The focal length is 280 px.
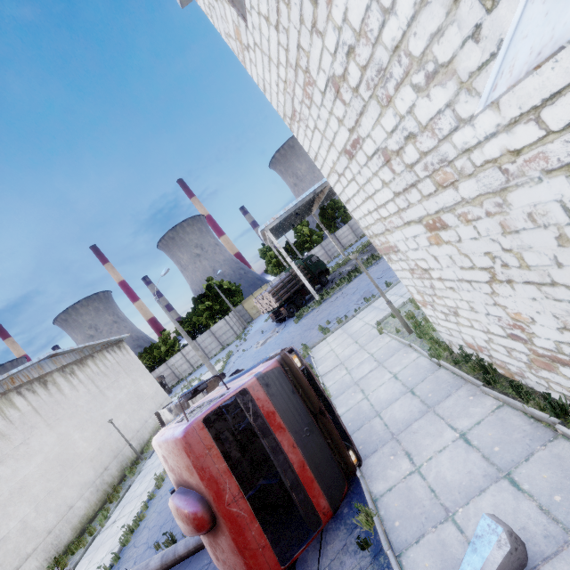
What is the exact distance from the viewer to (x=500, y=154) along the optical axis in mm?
2705

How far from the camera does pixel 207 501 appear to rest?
4.76 meters

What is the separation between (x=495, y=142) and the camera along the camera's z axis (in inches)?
105

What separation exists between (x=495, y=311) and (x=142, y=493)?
631 inches

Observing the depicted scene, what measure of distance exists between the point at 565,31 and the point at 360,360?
10591 millimetres

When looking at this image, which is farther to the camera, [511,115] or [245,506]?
[245,506]

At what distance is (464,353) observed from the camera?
635cm

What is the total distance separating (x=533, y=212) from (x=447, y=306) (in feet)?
11.2

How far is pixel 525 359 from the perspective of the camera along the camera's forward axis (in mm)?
4668

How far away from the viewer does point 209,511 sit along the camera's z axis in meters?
4.71

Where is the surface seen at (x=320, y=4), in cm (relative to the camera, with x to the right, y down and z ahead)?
(43, -338, 344)

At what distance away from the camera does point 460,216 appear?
375 centimetres

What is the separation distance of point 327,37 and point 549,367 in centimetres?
561

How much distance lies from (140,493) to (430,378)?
14278 mm

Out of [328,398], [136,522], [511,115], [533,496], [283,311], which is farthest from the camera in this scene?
[283,311]

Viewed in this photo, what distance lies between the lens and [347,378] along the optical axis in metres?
9.80

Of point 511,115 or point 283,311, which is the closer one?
point 511,115

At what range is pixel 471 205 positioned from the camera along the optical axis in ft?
11.3

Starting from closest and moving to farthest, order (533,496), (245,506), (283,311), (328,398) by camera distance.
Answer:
(533,496) → (245,506) → (328,398) → (283,311)

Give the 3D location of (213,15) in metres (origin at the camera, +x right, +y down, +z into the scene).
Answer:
(-1.63, -6.12, 6.47)

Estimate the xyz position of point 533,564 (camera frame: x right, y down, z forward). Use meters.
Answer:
(2.82, 3.17, 3.24)

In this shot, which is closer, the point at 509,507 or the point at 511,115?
the point at 511,115

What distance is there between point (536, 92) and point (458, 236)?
84.9 inches
